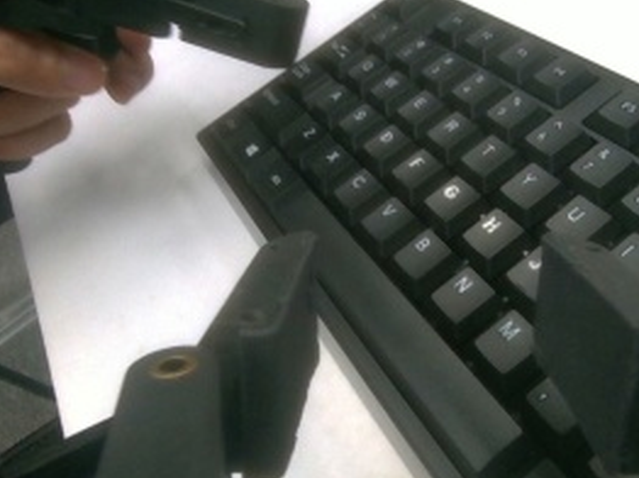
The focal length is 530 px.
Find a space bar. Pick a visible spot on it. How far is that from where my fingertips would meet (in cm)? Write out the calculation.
Where the fingertips would meet: at (421, 267), depth ~ 11.2 cm
Space bar: at (476, 430), depth ~ 12.6 cm
Forward = object depth - fingertip depth = 12.6 - 11.2 = 1.4 cm
Right of the fingertips ~ 1.4 cm
Down from the fingertips ~ 4.0 cm
Distance = sqrt(forward**2 + right**2 + down**2) = sqrt(1.4**2 + 1.4**2 + 4.0**2) = 4.5 cm
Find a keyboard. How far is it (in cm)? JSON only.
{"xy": [442, 142], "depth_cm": 18.1}
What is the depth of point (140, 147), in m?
0.27
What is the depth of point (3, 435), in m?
1.02
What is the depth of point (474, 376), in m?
0.14
